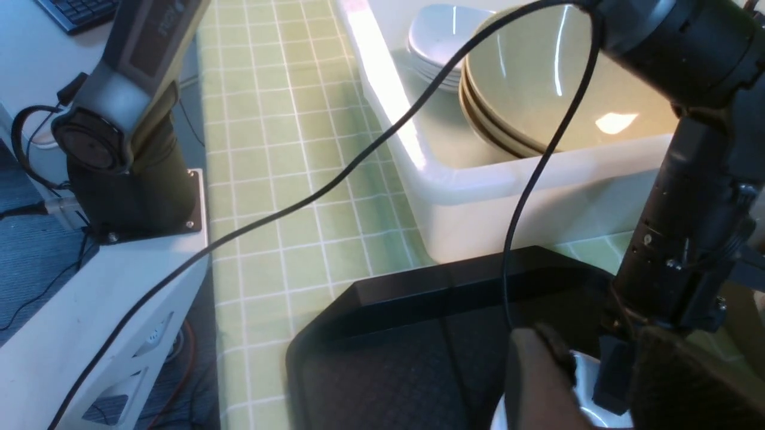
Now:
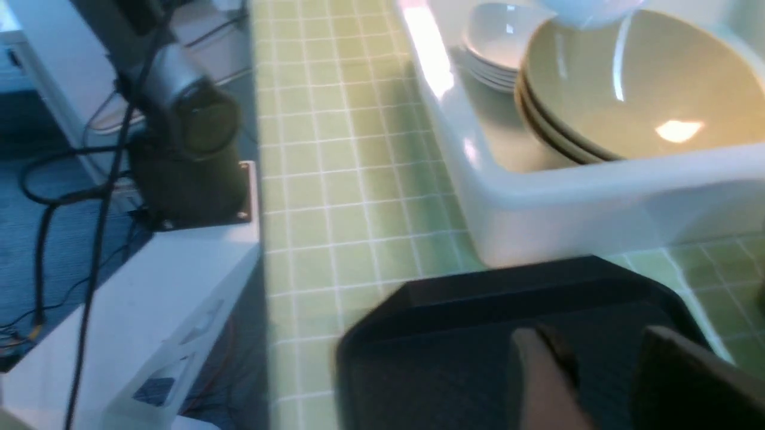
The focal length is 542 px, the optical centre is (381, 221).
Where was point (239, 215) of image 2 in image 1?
[187, 224]
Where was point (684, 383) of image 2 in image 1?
on the gripper
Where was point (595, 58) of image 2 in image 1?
[534, 56]
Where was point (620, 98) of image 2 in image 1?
[560, 93]
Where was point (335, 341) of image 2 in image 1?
[286, 346]
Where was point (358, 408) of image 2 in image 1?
[310, 411]
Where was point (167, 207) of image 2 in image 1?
[109, 220]
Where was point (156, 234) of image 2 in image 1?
[102, 247]
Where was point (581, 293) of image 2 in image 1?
[528, 284]
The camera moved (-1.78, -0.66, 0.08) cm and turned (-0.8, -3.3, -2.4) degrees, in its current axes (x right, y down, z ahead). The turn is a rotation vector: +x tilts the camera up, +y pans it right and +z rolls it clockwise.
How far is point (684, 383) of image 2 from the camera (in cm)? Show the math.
Same point in image 1: it moves with the camera, so can't triangulate
Depth ≈ 10.5 cm
